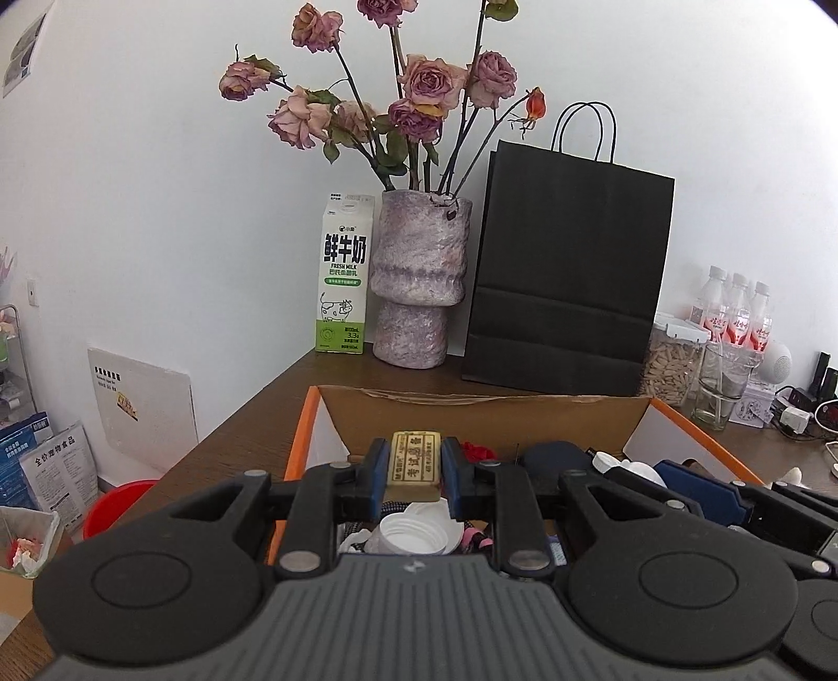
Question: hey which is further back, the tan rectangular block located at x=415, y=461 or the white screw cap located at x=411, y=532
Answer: The white screw cap

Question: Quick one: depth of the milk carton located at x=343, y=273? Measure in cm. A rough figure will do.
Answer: ~54 centimetres

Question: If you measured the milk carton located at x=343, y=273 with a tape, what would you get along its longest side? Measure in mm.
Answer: ~233 millimetres

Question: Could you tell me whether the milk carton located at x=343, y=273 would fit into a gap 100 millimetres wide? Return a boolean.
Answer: True

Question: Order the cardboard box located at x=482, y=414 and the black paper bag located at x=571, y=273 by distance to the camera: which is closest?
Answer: The cardboard box

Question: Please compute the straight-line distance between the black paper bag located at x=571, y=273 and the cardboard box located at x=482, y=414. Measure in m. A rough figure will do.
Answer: ~0.27 metres

